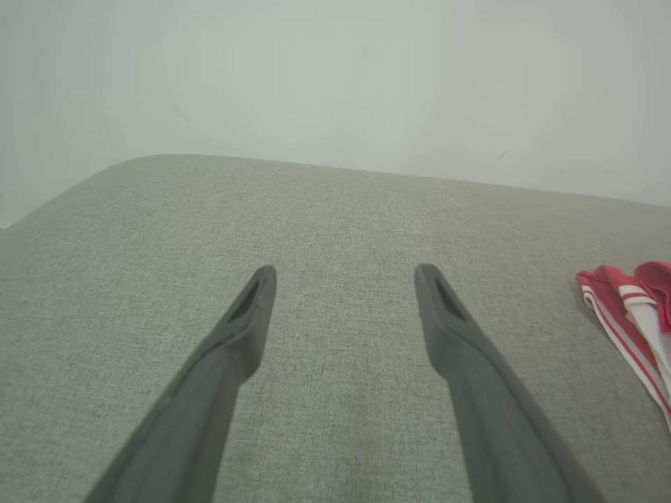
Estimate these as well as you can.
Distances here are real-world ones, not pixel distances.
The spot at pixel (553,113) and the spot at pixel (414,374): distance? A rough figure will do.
58 cm

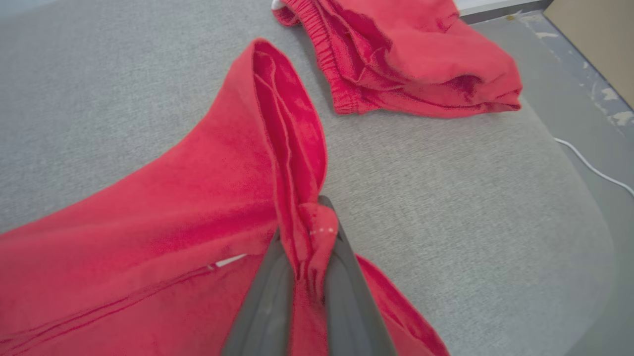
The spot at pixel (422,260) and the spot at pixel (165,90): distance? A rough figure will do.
22 cm

